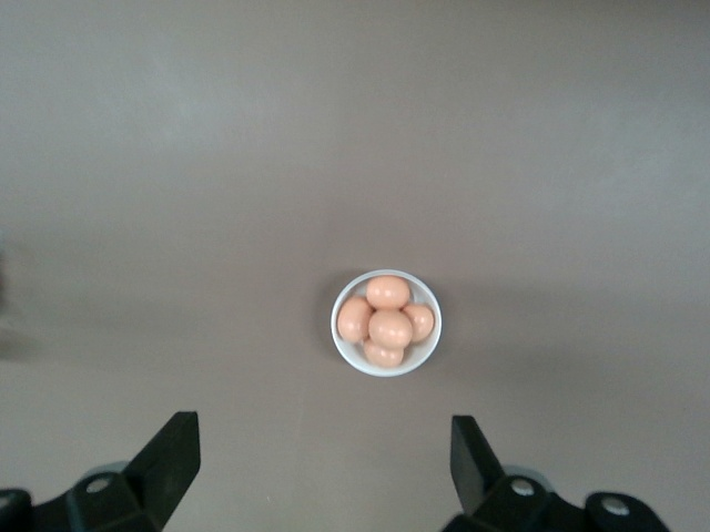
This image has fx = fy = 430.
Input: Holding which one near the lens would still let the robot see more of the scene, the orange-brown egg @ (356, 310) or the bowl @ (417, 351)?
(a) the orange-brown egg
(b) the bowl
Output: a
Input: If a report wrongly lists one of the bowl @ (417, 351) or the orange-brown egg @ (356, 310) as the larger, which one does it list?
(a) the orange-brown egg
(b) the bowl
Output: a
